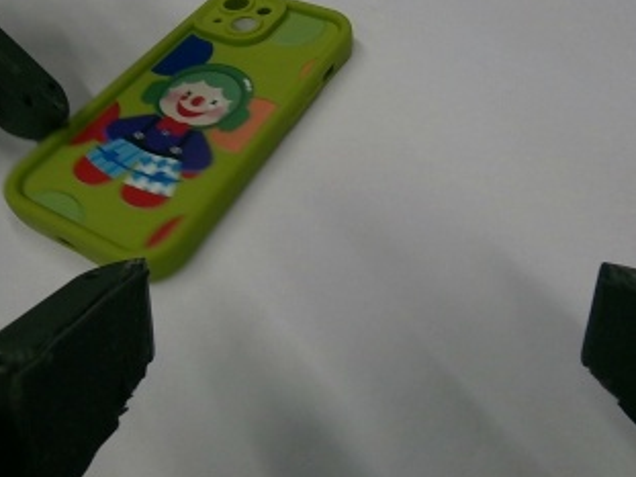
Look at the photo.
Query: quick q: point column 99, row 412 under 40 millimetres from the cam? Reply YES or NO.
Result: NO.
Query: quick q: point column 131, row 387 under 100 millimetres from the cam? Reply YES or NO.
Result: YES.
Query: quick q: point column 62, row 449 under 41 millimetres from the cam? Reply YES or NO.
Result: NO.
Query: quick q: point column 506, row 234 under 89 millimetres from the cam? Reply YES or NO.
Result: NO.
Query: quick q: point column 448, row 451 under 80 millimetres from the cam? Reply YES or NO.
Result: NO.
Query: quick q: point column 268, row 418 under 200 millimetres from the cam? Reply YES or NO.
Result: YES.
